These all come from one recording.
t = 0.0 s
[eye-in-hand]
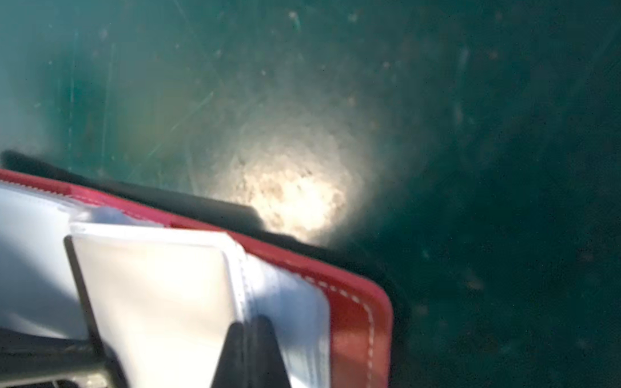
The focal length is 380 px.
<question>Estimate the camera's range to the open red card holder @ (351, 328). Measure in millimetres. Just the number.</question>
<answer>91</answer>
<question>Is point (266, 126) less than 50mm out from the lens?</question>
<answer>no</answer>
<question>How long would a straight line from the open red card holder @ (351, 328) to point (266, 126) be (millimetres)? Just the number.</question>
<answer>45</answer>
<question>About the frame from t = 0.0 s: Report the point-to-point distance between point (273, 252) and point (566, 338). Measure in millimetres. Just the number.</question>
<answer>54</answer>
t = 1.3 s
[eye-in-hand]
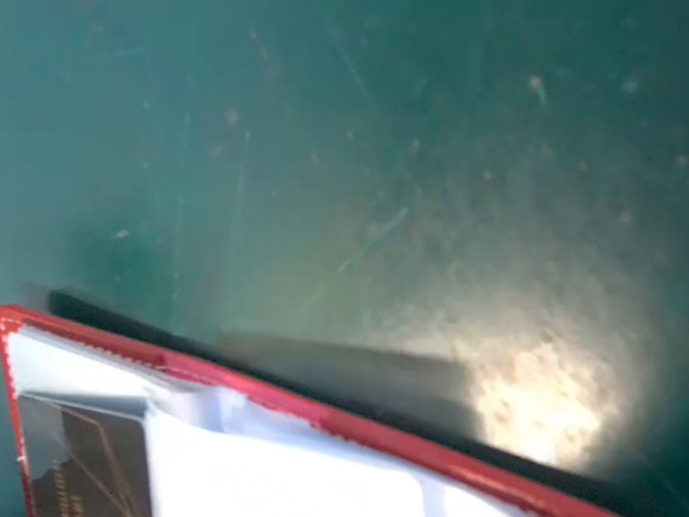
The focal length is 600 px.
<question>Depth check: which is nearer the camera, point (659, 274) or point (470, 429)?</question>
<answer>point (659, 274)</answer>
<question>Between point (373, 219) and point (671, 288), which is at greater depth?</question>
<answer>point (373, 219)</answer>
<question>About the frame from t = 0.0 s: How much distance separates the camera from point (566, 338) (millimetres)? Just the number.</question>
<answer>81</answer>
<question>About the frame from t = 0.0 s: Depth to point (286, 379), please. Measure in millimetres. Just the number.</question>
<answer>86</answer>
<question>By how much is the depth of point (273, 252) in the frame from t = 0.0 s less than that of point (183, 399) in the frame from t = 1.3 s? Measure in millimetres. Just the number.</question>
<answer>33</answer>
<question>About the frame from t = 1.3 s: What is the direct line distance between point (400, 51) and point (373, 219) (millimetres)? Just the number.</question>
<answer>23</answer>
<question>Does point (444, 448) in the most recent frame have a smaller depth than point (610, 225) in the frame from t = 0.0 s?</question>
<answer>no</answer>
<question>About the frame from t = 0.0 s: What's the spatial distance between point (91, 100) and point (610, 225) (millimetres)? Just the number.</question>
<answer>118</answer>
